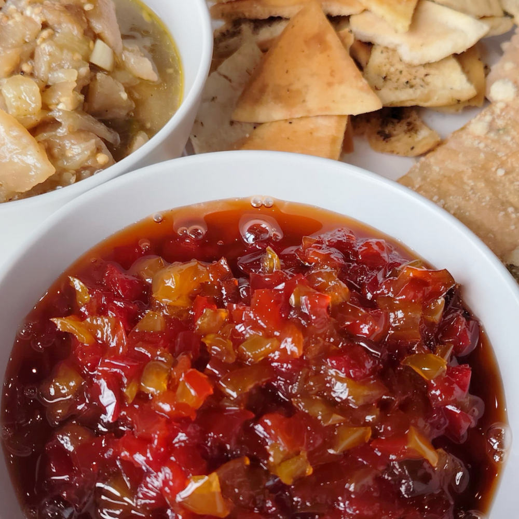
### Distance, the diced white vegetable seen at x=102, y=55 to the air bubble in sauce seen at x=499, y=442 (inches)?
about 4.9 inches

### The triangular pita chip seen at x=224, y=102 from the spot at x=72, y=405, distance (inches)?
about 4.1 inches

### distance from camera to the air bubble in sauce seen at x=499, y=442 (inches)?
about 7.1 inches

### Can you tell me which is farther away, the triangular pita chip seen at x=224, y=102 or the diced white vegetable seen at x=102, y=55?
the triangular pita chip

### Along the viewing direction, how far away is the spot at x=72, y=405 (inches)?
about 7.0 inches

